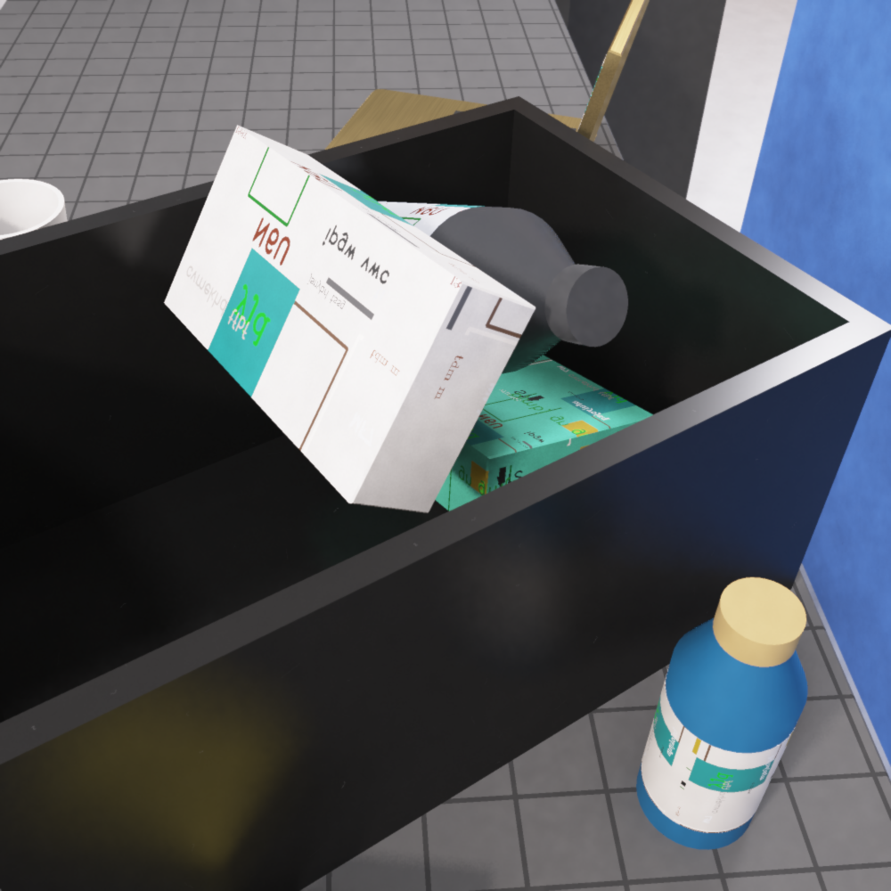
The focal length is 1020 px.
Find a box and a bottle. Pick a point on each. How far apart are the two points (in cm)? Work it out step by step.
Box: pixel (344, 322), depth: about 38.6 cm
Bottle: pixel (724, 716), depth: about 37.1 cm
Offset in the image plane: about 20.2 cm
Depth offset = 38.6 - 37.1 = 1.5 cm
Distance = sqrt(offset in the image plane^2 + depth offset^2) = sqrt(20.2^2 + 1.5^2) = 20.3 cm
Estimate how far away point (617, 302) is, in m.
0.388
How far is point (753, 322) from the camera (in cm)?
47.1
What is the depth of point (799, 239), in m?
1.321
